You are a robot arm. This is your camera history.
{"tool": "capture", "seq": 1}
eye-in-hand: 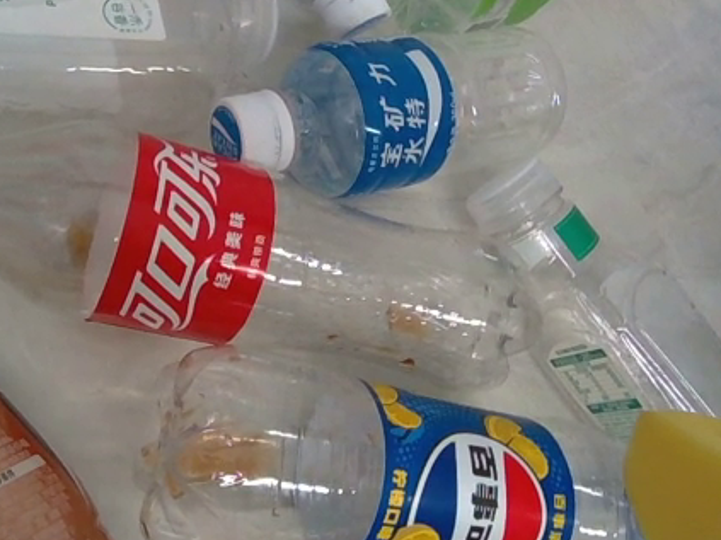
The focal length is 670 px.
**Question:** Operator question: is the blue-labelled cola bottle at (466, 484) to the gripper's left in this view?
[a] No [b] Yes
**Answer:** [a] No

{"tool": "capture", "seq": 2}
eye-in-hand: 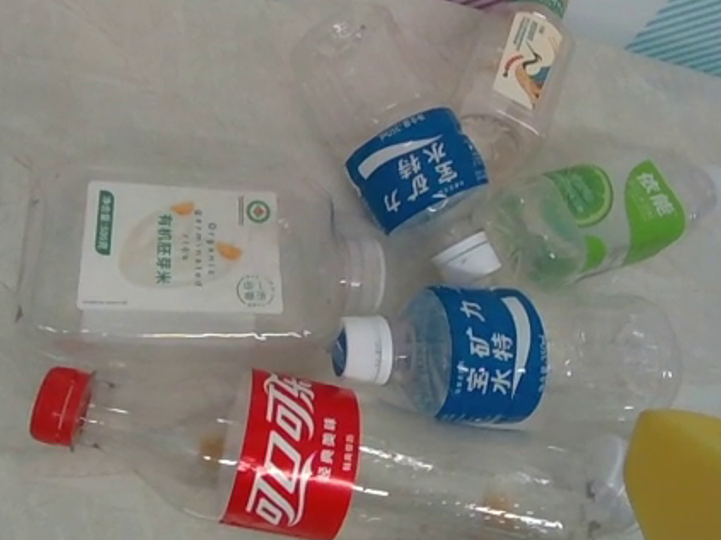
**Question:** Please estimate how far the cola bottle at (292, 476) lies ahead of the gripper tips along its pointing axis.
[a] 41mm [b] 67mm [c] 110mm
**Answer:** [c] 110mm

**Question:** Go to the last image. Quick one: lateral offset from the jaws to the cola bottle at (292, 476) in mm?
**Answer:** 2mm right

